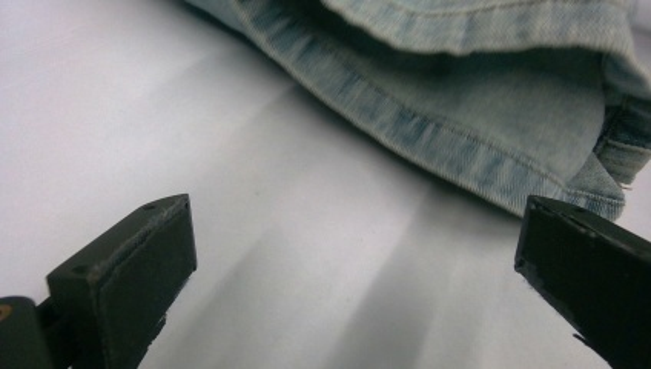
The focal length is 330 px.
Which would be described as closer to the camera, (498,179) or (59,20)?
(498,179)

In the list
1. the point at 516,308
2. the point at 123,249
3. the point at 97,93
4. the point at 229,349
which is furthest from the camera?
the point at 97,93

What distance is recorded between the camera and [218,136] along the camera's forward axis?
14.7 centimetres

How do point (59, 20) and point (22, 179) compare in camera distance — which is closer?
point (22, 179)

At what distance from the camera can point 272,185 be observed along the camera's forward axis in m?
0.14

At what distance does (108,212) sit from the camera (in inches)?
4.75

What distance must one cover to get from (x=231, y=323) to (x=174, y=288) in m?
0.04

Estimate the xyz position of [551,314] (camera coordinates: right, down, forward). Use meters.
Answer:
(0.089, 0.051, 0.130)

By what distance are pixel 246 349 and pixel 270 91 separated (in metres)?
0.12

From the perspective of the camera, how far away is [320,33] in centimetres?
16.5

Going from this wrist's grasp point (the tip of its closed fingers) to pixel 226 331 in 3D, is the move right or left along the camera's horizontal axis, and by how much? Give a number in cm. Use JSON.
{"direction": "left", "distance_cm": 4.2}

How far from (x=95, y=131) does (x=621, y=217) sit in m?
0.24

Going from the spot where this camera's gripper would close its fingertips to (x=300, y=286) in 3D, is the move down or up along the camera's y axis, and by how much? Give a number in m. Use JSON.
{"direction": "down", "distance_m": 0.029}

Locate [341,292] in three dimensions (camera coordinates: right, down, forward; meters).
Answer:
(0.006, 0.039, 0.120)

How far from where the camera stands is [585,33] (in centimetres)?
10.7

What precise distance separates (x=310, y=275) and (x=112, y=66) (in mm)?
136

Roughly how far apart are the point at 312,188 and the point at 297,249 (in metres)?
0.03

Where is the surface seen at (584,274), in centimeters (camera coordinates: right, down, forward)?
(5.2, 1.8, 6.6)

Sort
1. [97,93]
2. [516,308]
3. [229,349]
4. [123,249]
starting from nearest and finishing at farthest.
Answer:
[123,249]
[229,349]
[516,308]
[97,93]

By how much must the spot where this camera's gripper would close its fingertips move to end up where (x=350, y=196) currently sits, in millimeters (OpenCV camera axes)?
(1, -3, 29)

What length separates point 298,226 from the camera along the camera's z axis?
0.431ft

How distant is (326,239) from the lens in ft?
0.43

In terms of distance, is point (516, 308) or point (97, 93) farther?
point (97, 93)

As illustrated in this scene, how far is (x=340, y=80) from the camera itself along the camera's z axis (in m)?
0.16

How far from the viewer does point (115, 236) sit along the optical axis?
0.212 feet

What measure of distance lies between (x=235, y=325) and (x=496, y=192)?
113 mm

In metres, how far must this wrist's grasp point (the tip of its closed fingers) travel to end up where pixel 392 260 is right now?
0.03
